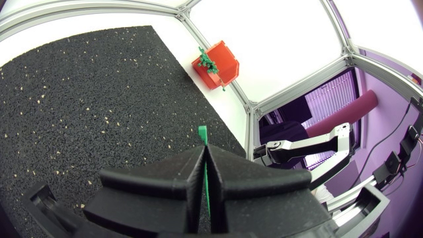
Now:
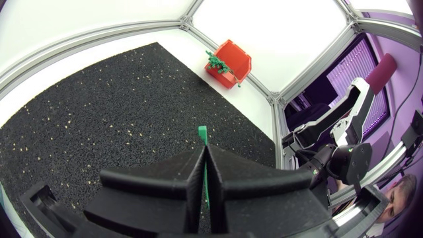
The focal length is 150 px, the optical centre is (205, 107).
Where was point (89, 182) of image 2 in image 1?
[57, 172]
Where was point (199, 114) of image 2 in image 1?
[180, 111]
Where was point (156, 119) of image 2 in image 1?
[137, 110]
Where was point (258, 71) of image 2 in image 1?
[241, 77]
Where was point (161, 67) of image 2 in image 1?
[150, 52]
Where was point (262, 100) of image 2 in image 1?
[240, 107]
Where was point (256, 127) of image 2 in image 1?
[231, 134]
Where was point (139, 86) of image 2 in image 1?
[124, 68]
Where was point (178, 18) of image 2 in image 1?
[177, 6]
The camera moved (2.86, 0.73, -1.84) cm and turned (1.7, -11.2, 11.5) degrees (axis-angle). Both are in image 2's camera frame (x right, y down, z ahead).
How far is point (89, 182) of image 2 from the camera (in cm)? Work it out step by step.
Match in image 1: (57, 172)
Lens distortion: too large to triangulate
Depth ≈ 14.8 cm
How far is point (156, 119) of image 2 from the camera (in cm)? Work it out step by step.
Match in image 1: (137, 110)
Lens distortion: too large to triangulate
Depth ≈ 29.6 cm
